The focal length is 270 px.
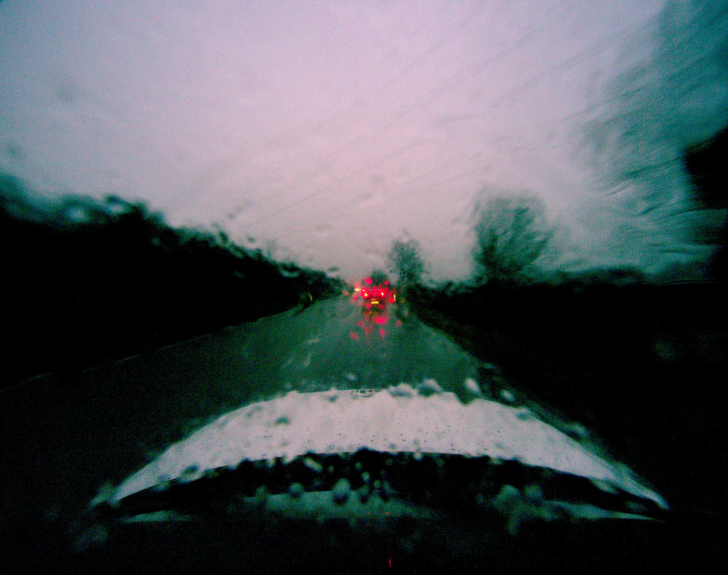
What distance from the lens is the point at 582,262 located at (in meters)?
9.19

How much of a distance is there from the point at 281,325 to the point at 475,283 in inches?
467

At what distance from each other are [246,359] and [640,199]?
35.4 ft

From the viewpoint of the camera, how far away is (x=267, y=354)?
21.5 feet

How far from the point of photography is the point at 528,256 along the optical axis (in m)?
14.0

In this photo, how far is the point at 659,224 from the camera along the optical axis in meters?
7.11

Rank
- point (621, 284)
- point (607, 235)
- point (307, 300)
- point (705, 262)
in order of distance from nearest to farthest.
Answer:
point (705, 262), point (607, 235), point (621, 284), point (307, 300)

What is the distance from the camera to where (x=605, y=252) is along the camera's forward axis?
9.17 m

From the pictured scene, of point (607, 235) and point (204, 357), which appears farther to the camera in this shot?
point (607, 235)

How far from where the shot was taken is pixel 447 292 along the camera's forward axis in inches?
892

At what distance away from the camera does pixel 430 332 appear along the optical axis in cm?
939

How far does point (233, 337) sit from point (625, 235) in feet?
41.6

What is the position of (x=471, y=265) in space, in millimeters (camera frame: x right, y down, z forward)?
(6488, -1267, 17297)

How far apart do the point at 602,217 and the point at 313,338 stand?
926cm

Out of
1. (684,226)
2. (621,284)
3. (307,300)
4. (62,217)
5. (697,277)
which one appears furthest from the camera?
(307,300)

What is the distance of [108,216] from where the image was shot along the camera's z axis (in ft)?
41.0

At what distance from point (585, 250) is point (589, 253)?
159 millimetres

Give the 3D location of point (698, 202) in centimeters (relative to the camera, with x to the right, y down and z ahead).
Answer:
(709, -178, 587)

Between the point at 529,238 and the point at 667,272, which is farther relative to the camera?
the point at 529,238

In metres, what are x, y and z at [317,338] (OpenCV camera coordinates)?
(-1.58, 1.57, 8.28)

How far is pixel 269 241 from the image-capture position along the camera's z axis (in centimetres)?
2933

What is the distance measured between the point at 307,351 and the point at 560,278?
31.5 ft

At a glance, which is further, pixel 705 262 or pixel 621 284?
pixel 621 284
